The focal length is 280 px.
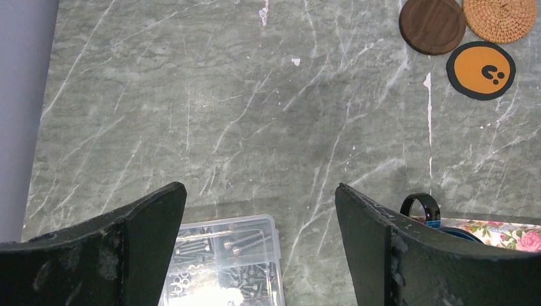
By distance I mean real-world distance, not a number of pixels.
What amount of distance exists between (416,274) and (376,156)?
30.3cm

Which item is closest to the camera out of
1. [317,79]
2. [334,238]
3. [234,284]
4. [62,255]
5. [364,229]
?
[62,255]

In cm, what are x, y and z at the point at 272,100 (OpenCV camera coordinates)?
(0.3, -7.0, 35.8)

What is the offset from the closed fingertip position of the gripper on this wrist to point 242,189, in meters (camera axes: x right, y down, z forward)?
(-0.028, 0.026, 0.195)

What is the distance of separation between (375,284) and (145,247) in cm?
8.4

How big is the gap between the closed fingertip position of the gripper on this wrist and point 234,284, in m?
0.198

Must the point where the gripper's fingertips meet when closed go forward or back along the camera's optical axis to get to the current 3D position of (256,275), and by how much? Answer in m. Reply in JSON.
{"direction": "forward", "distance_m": 0.150}

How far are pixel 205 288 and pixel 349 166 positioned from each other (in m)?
0.226

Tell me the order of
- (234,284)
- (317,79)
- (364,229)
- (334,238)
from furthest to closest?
(317,79) → (334,238) → (234,284) → (364,229)

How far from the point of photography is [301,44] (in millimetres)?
368

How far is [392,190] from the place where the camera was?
13.68 inches

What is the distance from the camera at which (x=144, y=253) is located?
0.102 m

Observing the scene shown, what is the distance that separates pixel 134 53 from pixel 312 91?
0.241 metres

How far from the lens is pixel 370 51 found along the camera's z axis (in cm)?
36.8

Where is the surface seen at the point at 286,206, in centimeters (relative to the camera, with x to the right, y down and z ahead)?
(2.1, 6.5, 34.3)

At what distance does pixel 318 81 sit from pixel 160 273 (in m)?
0.307

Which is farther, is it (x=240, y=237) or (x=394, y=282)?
(x=240, y=237)

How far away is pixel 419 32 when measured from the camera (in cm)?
36.7

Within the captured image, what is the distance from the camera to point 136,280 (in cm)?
9.6

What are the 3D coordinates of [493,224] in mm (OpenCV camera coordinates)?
(282, 88, 343)

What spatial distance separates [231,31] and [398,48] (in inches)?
8.92

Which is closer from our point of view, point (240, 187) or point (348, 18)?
point (240, 187)

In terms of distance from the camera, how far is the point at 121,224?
8.7 centimetres

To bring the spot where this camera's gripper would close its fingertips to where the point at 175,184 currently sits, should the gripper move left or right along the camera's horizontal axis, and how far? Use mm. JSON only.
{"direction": "left", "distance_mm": 42}

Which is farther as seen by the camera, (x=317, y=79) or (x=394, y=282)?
(x=317, y=79)

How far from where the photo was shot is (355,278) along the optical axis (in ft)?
0.383

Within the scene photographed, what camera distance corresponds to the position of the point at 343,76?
0.364 m
